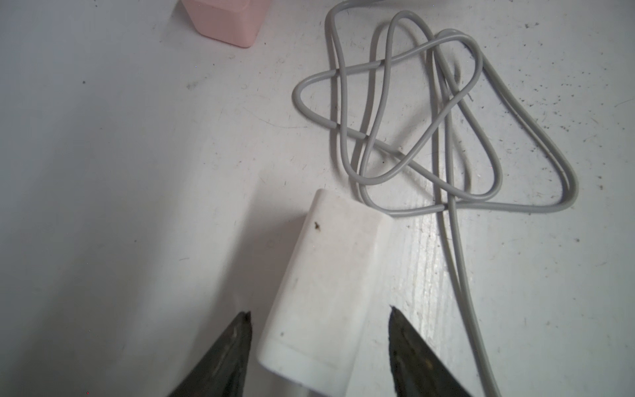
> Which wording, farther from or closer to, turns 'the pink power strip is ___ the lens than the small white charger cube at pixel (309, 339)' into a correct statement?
Farther from.
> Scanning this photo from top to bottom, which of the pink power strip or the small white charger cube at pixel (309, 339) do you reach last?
The small white charger cube.
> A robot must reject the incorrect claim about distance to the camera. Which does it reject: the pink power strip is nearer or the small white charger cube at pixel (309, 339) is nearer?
The pink power strip is nearer.
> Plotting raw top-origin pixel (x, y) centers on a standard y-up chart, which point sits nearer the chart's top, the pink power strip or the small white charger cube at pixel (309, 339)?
The small white charger cube.
